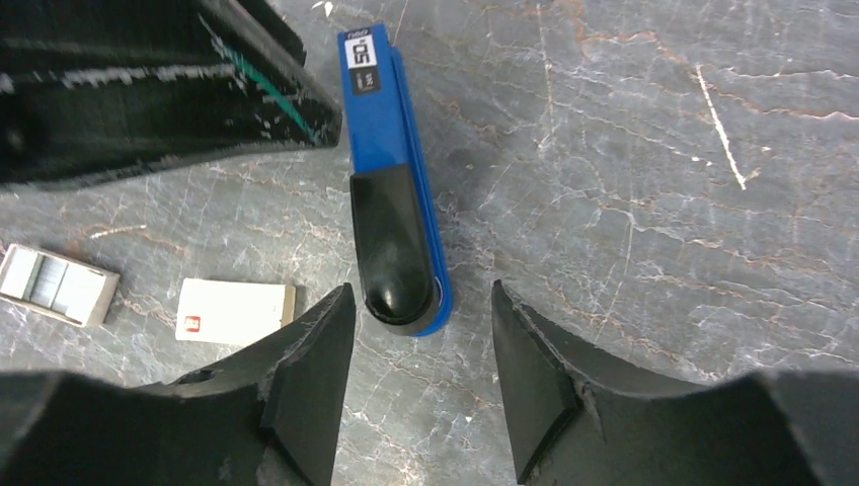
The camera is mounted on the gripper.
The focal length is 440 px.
The forward distance from the fingertips along the approach axis to the small tan box seen at (x=52, y=284) is 2.0 in.
From the hand's current position, the small tan box seen at (x=52, y=284) is to the left.
